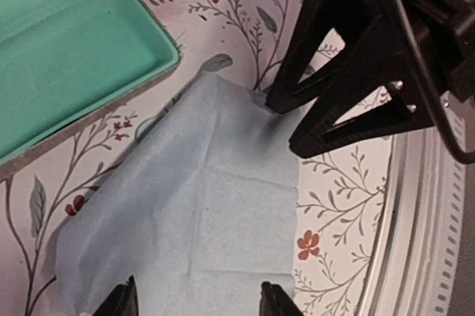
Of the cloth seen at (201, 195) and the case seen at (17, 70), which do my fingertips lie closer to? The cloth
